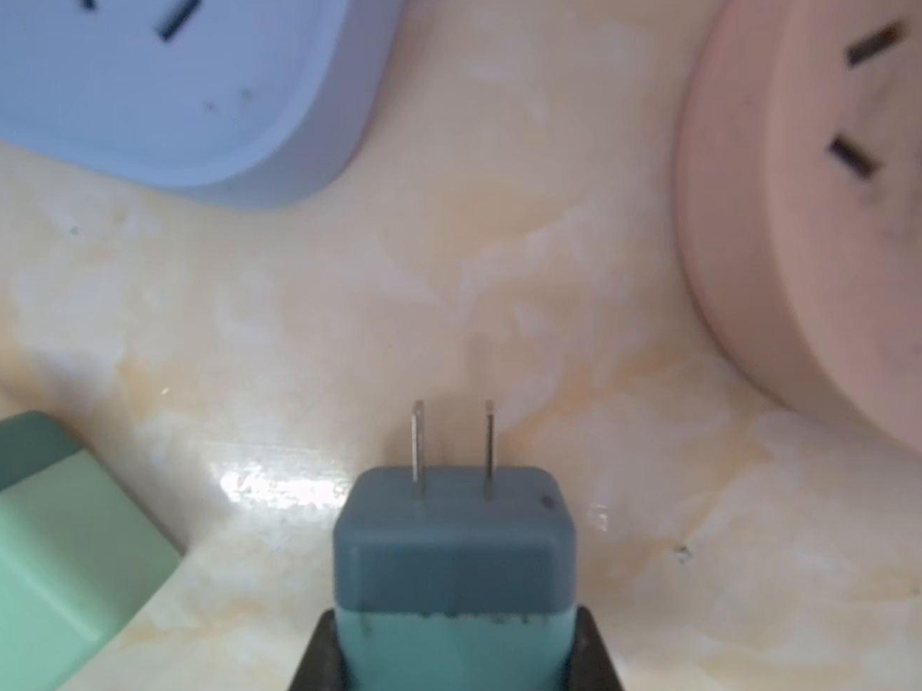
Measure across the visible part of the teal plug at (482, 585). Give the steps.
Actual span: about 4.0 cm
Opposite edges: (334, 585), (575, 585)
Span in the image = 575 - 334 = 241 px
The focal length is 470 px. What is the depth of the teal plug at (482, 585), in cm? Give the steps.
Distance from the camera = focal length * actual span / span in the image = 470 * 4.0 / 241 = 7.8 cm
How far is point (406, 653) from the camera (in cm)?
7.9
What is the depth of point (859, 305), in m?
0.070
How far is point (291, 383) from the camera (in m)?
0.104
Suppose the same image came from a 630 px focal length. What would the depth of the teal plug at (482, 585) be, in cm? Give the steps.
Distance from the camera = focal length * actual span / span in the image = 630 * 4.0 / 241 = 10.5 cm
